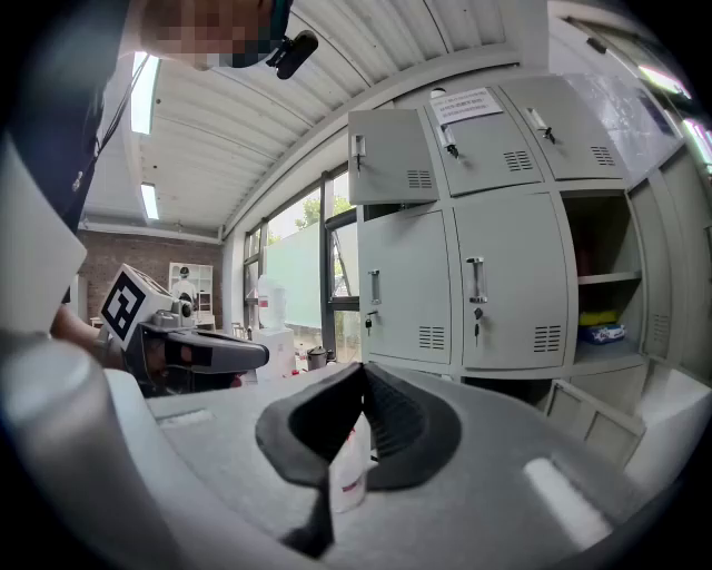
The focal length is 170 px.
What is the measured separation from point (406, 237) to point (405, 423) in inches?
19.11

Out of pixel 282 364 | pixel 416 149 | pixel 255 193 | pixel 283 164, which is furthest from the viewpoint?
pixel 255 193

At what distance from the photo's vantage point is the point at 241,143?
158.0cm

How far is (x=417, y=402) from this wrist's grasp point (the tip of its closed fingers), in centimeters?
5.6

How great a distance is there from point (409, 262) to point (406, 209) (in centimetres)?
16.8

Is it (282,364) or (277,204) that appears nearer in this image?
(282,364)

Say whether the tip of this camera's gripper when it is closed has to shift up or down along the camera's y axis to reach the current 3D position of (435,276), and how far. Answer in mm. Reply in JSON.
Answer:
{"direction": "up", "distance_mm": 68}

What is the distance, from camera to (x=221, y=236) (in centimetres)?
391.7

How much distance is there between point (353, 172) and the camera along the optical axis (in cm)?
45.9

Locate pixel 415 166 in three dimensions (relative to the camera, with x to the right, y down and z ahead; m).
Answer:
(0.176, -0.359, 0.446)

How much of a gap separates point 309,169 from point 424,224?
227.5cm

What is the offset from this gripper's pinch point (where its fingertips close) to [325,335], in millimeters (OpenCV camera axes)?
(-347, 517, 1622)

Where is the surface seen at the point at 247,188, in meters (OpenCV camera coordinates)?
(-2.143, -1.808, 2.649)

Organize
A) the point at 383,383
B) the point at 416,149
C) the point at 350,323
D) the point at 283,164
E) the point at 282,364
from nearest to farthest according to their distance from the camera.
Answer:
the point at 383,383 → the point at 416,149 → the point at 282,364 → the point at 350,323 → the point at 283,164

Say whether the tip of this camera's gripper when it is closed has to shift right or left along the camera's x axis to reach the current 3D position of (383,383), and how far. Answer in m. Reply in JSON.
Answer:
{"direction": "right", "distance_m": 0.020}

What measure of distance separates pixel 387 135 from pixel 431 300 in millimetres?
566

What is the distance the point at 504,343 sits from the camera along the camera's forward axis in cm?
31.1

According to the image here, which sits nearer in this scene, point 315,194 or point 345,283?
point 345,283

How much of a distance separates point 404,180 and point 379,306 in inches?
15.50

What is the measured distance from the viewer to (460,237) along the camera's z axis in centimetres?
39.2

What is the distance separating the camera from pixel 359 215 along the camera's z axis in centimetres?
59.9

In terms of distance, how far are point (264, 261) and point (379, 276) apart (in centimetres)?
323.7

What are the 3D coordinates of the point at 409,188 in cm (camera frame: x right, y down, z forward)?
(15.0, -27.3, 44.2)

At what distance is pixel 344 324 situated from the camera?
5.860 feet

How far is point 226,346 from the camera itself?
0.393 ft

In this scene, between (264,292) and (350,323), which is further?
(350,323)

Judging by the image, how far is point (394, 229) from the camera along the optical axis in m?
0.513
